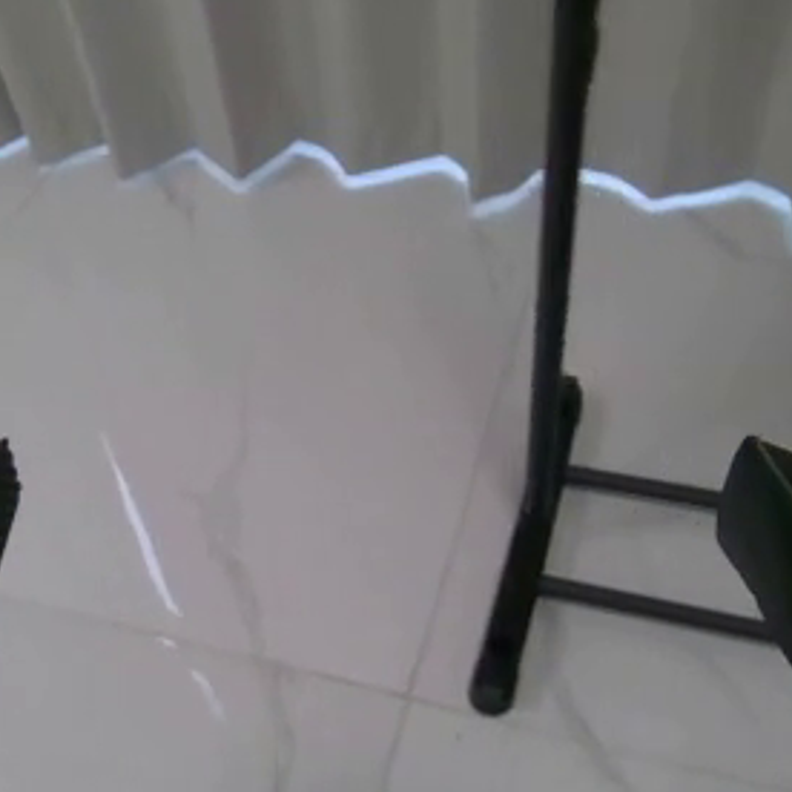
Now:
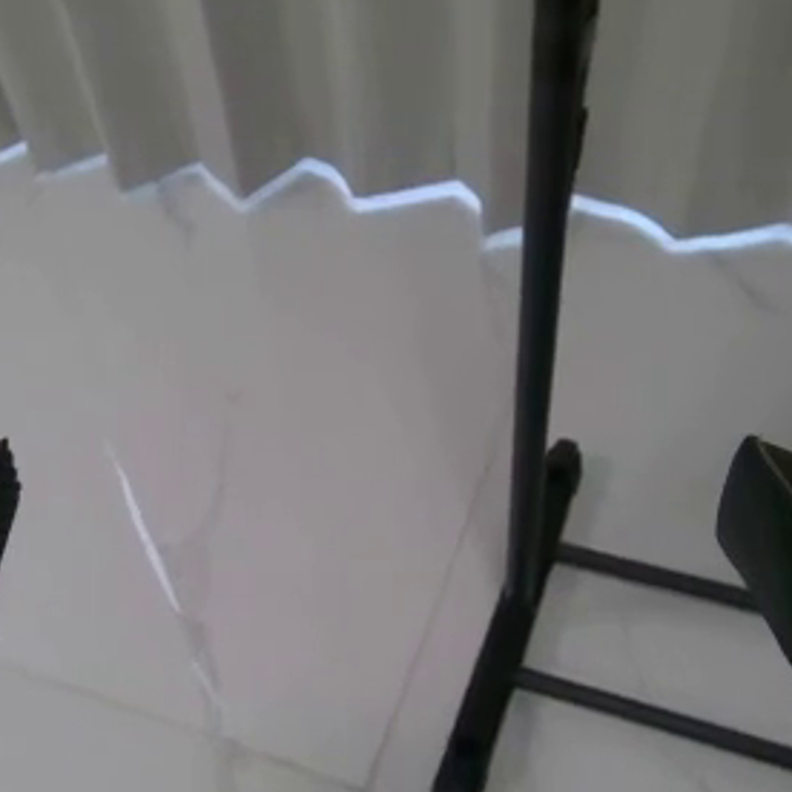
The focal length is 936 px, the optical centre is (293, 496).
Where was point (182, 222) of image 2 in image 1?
[182, 205]
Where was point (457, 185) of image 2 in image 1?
[444, 159]
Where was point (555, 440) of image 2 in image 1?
[562, 381]
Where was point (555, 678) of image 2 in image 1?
[575, 583]
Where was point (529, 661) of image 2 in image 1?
[549, 570]
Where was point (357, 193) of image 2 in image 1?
[349, 171]
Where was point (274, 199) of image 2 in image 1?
[269, 180]
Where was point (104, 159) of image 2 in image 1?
[105, 149]
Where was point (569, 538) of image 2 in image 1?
[576, 461]
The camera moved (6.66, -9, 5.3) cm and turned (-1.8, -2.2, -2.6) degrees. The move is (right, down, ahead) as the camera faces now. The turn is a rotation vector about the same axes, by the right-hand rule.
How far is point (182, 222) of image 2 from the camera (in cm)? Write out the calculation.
In image 1: (182, 205)
Lens distortion: small
Corrected for the turn = (182, 205) rotated by (1.8, 2.2, 2.6) degrees = (231, 170)
Disparity in y = 170 - 222 = -52 px
Pixels from centre = 170 - 496 = -326 px
Depth = (focal length × move down - pixels from centre × move ahead) / disparity = (936 × (-9) - (-326) × 5.3) / (-52) = (-8424 - (-1727.8)) / (-52) = -6696.2 / (-52) = 128.8 cm
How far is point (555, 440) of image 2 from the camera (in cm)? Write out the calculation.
In image 1: (562, 381)
Lens distortion: small
Corrected for the turn = (562, 381) rotated by (1.8, 2.2, 2.6) degrees = (608, 363)
Disparity in y = 363 - 440 = -77 px
Pixels from centre = 363 - 496 = -133 px
Depth = (focal length × move down - pixels from centre × move ahead) / disparity = (936 × (-9) - (-133) × 5.3) / (-77) = (-8424 - (-704.9)) / (-77) = -7719.1 / (-77) = 100.2 cm
